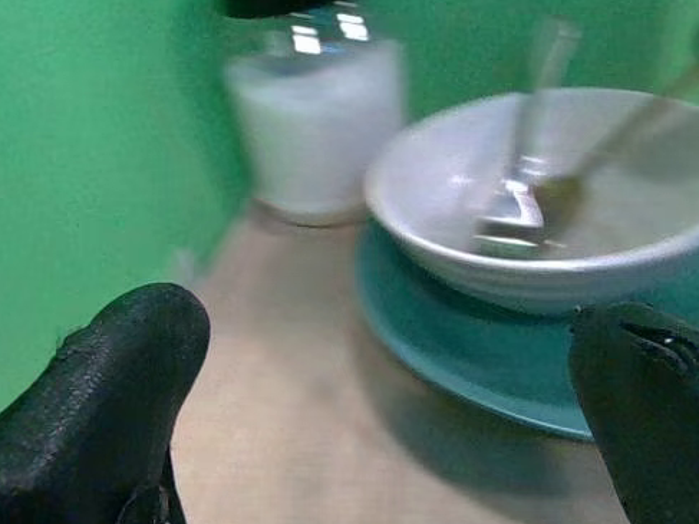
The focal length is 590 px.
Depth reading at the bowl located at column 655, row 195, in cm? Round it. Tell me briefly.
The depth is 27 cm.
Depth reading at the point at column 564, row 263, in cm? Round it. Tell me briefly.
The depth is 21 cm.
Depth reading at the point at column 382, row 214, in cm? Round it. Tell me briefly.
The depth is 25 cm.
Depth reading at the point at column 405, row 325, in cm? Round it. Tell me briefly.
The depth is 25 cm.
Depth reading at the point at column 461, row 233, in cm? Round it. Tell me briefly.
The depth is 30 cm.
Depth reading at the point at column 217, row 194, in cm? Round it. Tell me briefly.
The depth is 37 cm.
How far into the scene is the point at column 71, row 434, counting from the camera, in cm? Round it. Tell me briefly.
6 cm.
